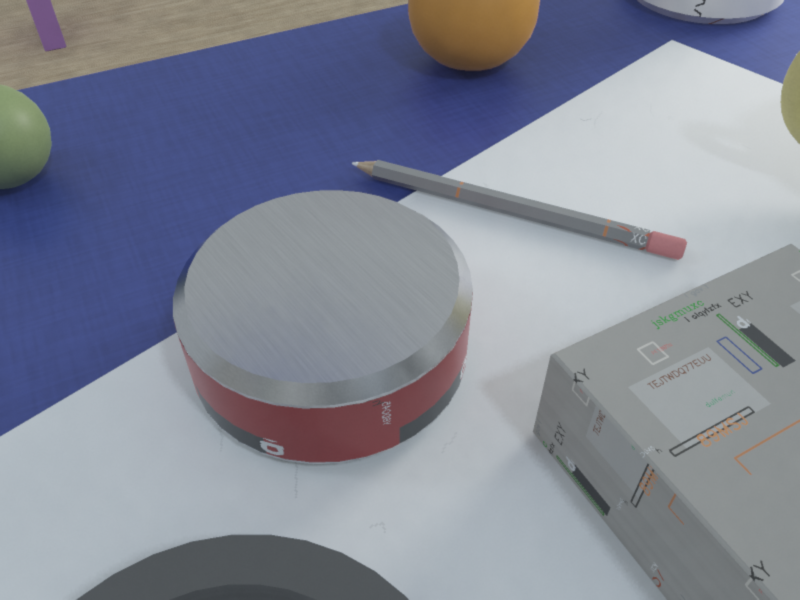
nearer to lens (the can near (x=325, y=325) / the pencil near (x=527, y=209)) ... can
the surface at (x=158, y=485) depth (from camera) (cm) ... 20.0
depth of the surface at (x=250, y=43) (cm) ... 37.6
